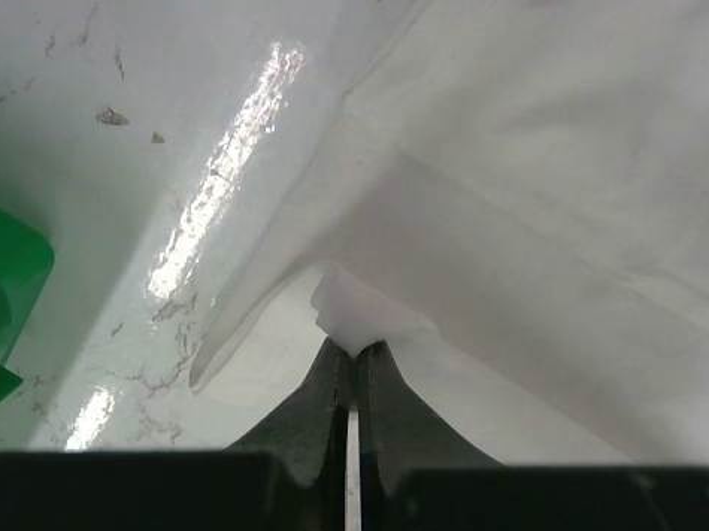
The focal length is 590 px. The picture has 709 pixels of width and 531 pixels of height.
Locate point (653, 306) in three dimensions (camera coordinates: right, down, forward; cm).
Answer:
(10.2, 1.4, 19.8)

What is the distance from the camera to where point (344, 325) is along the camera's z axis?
13.9 cm

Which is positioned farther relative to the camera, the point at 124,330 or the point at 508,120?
the point at 124,330

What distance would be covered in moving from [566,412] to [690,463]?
54mm

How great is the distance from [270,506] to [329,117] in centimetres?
15.8

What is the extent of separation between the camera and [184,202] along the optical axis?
0.194m

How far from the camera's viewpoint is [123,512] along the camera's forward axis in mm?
32

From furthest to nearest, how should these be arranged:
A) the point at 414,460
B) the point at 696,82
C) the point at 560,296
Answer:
the point at 560,296, the point at 696,82, the point at 414,460

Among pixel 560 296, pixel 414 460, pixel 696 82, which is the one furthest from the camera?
pixel 560 296

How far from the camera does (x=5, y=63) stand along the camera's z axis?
7.12 inches

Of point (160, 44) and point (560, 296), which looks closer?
point (160, 44)

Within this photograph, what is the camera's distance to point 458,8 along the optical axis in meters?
0.168

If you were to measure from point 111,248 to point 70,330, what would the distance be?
0.126 ft

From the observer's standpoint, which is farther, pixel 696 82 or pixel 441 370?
pixel 441 370

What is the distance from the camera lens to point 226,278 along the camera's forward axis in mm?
203

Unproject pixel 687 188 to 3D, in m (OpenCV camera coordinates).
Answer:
(0.105, -0.024, 0.183)

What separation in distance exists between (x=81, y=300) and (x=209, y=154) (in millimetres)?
73

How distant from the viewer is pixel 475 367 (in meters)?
0.211

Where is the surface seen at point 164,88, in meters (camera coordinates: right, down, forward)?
(-0.058, -0.054, 0.181)

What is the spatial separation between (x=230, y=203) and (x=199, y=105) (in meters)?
0.032

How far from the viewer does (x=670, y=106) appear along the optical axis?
174mm

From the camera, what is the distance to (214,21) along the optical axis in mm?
173

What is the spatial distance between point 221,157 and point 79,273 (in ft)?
0.222
